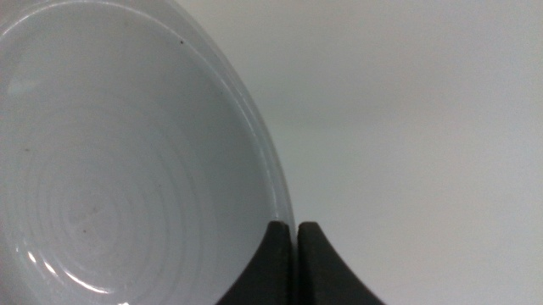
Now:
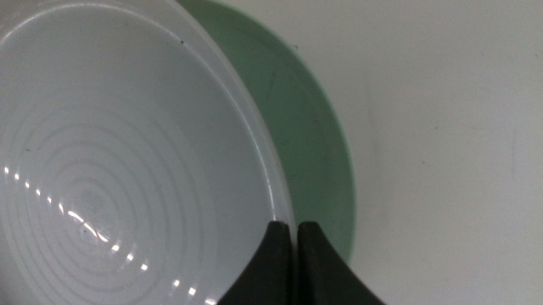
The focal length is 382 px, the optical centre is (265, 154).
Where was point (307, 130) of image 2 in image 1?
hidden
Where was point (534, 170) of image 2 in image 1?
hidden
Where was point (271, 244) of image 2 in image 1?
on the gripper
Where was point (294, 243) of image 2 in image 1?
on the gripper
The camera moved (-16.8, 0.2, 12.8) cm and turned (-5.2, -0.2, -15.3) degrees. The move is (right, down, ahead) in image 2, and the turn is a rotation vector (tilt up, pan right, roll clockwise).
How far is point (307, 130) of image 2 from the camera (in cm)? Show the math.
Match in image 1: hidden, so can't triangulate
Depth by eye ≈ 17.3 cm
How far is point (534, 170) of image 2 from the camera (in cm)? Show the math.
Match in image 1: hidden, so can't triangulate
Depth by eye ≈ 15.0 cm
